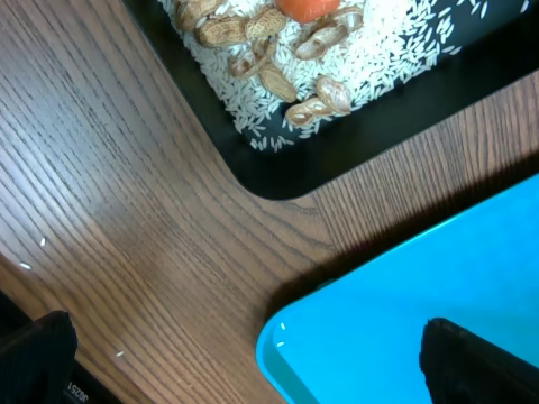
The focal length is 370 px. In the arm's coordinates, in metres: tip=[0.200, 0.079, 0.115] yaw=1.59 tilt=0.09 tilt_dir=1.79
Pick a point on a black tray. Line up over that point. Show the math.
Black tray: pixel (511, 44)
Where the gripper would land: (229, 171)
Error right in the picture ≈ 0.133 m
Error up in the picture ≈ 0.068 m
Picture right, in the arm's axes = (cos(yaw), sin(yaw)) = (cos(1.59), sin(1.59)) = (-0.019, 1.000)
Picture up, in the arm's axes = (-sin(yaw), cos(yaw)) = (-1.000, -0.019)
Move = error right * picture right + error up * picture up = 0.133 * (-0.019, 1.000) + 0.068 * (-1.000, -0.019) = (-0.071, 0.132) m
New position = tip + move = (0.200, 0.079) + (-0.071, 0.132) = (0.129, 0.211) m
Distance to move = sqrt((-0.071)^2 + 0.132^2) = 0.150 m
Lined up before moving (within 0.02 m)? 0.150 >= 0.02, so no
